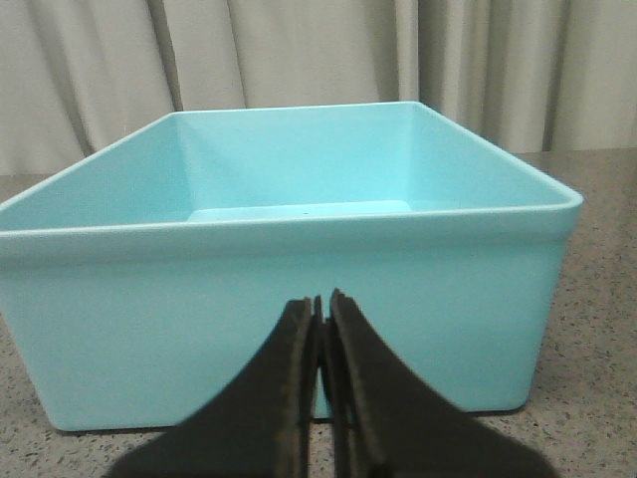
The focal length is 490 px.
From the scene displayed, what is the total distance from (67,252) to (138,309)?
3.5cm

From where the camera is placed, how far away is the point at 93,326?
0.654ft

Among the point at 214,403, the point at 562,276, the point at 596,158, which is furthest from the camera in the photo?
the point at 596,158

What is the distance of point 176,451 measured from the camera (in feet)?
0.190

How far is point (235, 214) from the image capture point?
49.4 cm

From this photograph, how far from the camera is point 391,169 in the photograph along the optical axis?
1.629 ft

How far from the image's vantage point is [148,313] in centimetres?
19.7

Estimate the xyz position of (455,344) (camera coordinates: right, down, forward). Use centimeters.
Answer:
(5.7, 5.3, 20.6)

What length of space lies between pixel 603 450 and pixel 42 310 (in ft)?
0.774

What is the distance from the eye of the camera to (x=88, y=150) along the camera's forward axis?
70.6cm

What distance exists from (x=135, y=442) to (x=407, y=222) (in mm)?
155

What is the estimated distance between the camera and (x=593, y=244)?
1.297ft

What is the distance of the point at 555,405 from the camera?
22.9 centimetres

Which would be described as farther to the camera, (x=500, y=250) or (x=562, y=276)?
(x=562, y=276)

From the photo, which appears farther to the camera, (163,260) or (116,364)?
(116,364)

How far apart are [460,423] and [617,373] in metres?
0.231

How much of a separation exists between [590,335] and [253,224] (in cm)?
21.4

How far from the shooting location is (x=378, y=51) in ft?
2.114

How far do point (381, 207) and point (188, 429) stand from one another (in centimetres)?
43.8

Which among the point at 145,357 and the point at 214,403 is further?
the point at 145,357

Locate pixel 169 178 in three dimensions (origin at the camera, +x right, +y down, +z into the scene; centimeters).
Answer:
(-13.5, -3.4, 44.0)

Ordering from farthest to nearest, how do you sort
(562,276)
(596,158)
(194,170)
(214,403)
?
(596,158)
(194,170)
(562,276)
(214,403)

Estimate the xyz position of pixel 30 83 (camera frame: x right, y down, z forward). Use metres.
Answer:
(-0.383, -0.177, 0.652)
